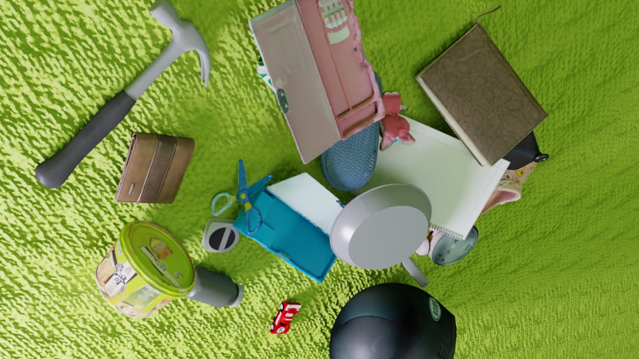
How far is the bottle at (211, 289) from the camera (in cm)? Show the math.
Edges: (195, 281), (243, 296)
Real size ≈ 9.2 cm
Size in the image = √((243 - 195)² + (296 - 281)²) = 50 px
Focal length ≈ 580 px
Distance from the camera = focal length × real size / size in the image = 580 × 9.2 / 50 = 106.7 cm
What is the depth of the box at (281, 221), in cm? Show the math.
Edges: (248, 200), (335, 256)
Real size ≈ 19.0 cm
Size in the image = √((335 - 248)² + (256 - 200)²) = 103 px
Distance from the camera = focal length × real size / size in the image = 580 × 19.0 / 103 = 107.0 cm
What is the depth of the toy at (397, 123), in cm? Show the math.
Edges: (393, 92), (406, 143)
Real size ≈ 9.5 cm
Size in the image = √((406 - 393)² + (143 - 92)²) = 53 px
Distance from the camera = focal length × real size / size in the image = 580 × 9.5 / 53 = 104.0 cm
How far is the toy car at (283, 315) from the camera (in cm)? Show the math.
Edges: (292, 302), (275, 334)
Real size ≈ 7.6 cm
Size in the image = √((292 - 275)² + (334 - 302)²) = 36 px
Distance from the camera = focal length × real size / size in the image = 580 × 7.6 / 36 = 122.4 cm
